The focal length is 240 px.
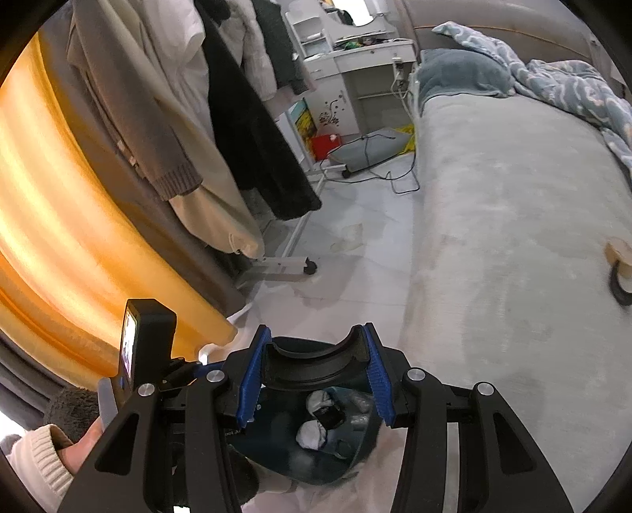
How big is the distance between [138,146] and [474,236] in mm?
487

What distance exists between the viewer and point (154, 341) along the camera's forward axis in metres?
0.130

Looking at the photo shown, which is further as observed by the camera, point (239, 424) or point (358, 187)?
point (358, 187)

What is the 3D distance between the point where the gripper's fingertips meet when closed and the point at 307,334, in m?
0.613

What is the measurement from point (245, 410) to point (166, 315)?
107 mm

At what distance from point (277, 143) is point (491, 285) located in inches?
19.52

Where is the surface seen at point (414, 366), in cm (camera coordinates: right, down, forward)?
(8.9, 9.0, 19.3)

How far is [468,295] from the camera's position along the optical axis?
18.4cm

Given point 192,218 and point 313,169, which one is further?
point 313,169

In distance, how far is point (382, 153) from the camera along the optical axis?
1.194 metres

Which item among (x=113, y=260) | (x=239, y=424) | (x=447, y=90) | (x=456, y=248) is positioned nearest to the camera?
(x=239, y=424)

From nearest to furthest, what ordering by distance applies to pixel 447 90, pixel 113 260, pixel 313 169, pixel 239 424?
pixel 239 424
pixel 113 260
pixel 447 90
pixel 313 169

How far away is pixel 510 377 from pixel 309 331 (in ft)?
2.088

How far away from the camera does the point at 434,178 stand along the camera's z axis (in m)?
0.359

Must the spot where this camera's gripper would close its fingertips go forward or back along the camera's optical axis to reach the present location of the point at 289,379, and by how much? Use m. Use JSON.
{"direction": "back", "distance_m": 0.025}

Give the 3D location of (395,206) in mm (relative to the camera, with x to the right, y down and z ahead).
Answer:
(334, -249, 957)

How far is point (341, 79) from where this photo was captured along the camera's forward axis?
1161 millimetres

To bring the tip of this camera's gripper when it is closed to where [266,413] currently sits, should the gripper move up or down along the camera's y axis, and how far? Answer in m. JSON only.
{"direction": "down", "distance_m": 0.261}

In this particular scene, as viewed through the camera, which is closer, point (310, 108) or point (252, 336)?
point (252, 336)

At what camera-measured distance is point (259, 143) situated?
0.489 meters

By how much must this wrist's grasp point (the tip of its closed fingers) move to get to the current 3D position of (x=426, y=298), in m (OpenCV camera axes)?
(0.115, -0.003, 0.104)

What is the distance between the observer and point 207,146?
40.2 cm

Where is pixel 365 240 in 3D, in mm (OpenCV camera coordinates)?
(184, -96, 892)

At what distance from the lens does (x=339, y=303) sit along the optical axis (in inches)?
29.60

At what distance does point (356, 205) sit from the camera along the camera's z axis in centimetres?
105.4

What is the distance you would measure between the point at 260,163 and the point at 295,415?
607mm

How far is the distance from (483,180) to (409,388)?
325 mm
